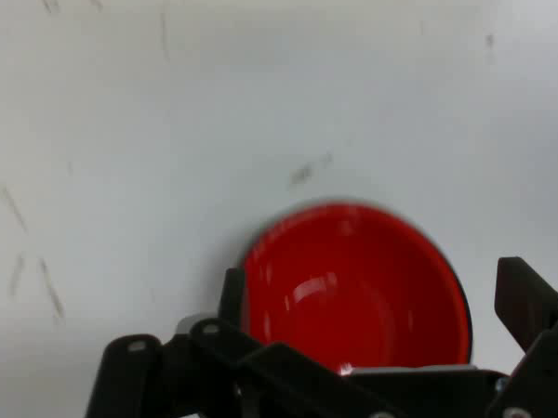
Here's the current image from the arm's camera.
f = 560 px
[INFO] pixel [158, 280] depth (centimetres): 41.6
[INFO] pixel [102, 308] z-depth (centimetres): 40.5
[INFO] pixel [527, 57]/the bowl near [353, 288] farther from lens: pixel [527, 57]
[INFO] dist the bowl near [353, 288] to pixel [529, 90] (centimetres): 25.3
